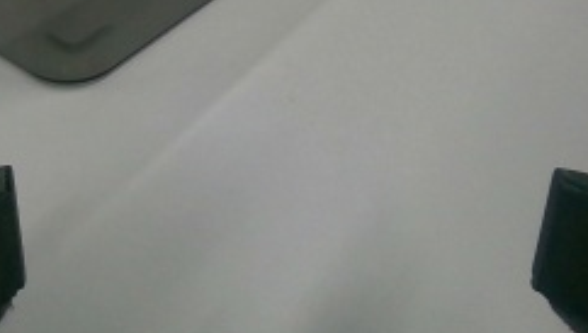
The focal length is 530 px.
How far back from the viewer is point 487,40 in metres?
0.26

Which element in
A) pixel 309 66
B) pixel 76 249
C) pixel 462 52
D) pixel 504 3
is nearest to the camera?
pixel 76 249

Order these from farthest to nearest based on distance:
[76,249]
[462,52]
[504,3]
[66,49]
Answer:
1. [504,3]
2. [462,52]
3. [66,49]
4. [76,249]

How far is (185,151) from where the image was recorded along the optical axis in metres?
0.18

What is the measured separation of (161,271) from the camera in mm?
156

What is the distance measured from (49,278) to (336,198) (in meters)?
0.10

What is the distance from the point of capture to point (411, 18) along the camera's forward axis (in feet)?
0.85

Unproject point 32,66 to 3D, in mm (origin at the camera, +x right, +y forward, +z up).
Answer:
(-102, 194, 39)

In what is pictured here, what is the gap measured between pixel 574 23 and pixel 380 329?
0.20 meters

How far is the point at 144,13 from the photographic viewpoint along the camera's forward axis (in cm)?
22.5

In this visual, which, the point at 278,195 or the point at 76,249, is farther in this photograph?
the point at 278,195

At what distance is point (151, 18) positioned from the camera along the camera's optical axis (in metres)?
0.22

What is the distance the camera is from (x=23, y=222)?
0.510 ft

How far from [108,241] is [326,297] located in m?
0.07

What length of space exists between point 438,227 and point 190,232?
8.3 cm

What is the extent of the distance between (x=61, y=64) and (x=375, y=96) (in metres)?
0.13

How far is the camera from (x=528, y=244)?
18.8cm

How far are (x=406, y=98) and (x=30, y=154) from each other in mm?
147

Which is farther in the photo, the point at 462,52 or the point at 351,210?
the point at 462,52

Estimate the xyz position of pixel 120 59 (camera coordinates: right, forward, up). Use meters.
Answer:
(-0.070, 0.205, 0.043)

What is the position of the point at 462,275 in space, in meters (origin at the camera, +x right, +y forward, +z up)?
(0.053, 0.175, -0.034)

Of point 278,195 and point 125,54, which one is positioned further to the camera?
point 125,54

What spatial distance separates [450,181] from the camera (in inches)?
7.84
